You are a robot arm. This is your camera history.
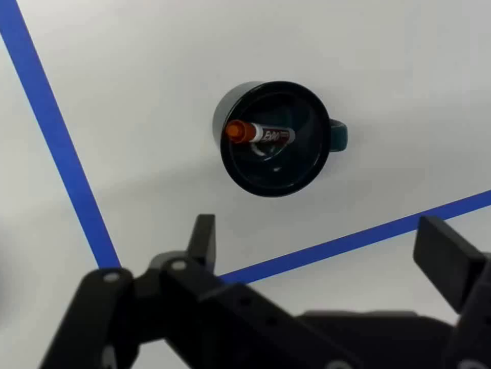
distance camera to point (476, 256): 12.6 centimeters
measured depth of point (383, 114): 44.0 centimeters
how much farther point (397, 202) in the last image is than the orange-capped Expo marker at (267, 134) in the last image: 14.1 centimeters
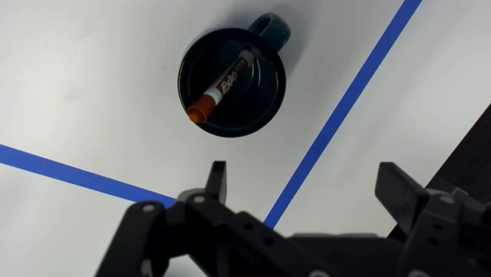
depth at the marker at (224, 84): 27.6 centimeters
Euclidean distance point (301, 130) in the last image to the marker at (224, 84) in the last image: 16.5 centimeters
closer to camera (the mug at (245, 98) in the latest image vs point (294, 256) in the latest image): point (294, 256) in the latest image
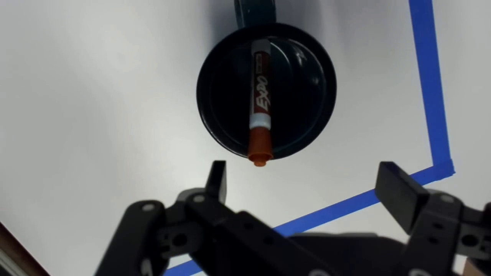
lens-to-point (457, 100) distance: 32.3 centimeters
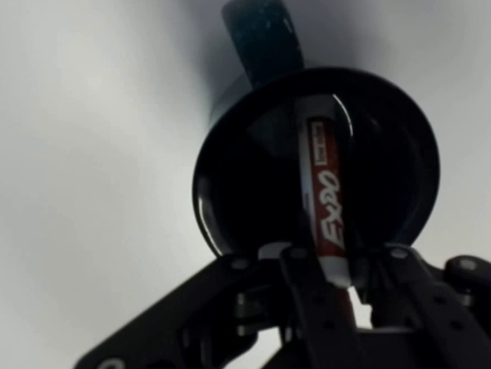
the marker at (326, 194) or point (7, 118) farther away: point (7, 118)
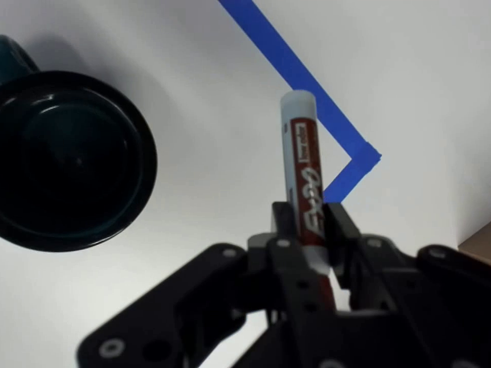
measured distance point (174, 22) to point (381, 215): 27.8 centimeters
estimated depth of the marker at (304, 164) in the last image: 17.0 centimeters
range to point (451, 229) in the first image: 14.1 centimeters
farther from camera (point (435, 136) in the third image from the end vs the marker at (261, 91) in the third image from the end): point (435, 136) in the third image from the end
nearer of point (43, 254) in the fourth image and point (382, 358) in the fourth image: point (382, 358) in the fourth image
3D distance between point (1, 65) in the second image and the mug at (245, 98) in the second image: 25.5 centimeters
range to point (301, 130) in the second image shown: 40.1 centimeters
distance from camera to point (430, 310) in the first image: 55.8 centimeters
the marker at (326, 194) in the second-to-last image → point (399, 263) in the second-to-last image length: 5.0 centimeters
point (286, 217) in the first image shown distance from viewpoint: 45.7 centimeters
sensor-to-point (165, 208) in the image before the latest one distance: 26.4 centimeters
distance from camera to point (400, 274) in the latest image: 10.3 centimeters
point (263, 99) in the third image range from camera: 22.3 centimeters
